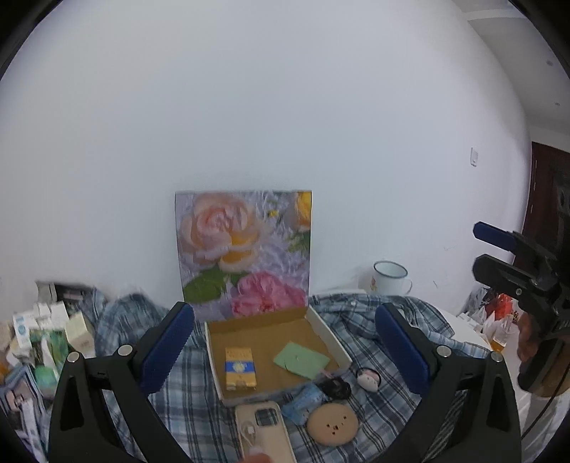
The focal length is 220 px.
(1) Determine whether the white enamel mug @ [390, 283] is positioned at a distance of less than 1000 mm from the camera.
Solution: yes
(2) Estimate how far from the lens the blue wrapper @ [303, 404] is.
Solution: I'd estimate 26.3 cm.
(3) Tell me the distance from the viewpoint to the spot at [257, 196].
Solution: Maybe 45.0 cm.
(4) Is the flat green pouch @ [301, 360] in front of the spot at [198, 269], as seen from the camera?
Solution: yes
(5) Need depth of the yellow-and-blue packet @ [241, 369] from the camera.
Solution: 33.3 cm or so.
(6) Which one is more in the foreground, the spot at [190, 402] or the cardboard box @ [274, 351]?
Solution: The spot at [190, 402], by the look of it.
